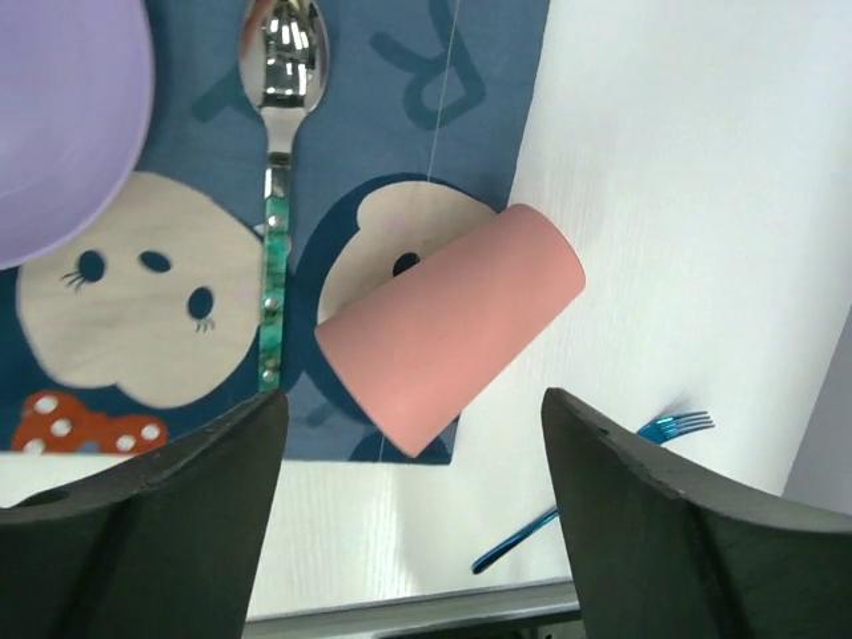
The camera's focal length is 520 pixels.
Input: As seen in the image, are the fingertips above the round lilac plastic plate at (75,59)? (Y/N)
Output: N
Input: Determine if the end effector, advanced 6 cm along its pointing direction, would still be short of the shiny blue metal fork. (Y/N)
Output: Y
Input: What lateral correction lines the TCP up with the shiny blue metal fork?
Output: right 18.9 cm
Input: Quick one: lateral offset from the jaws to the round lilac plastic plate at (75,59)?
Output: left 15.6 cm
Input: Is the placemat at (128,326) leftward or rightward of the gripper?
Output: left
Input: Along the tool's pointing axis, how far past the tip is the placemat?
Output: 10.2 cm
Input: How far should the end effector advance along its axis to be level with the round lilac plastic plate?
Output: 16.4 cm
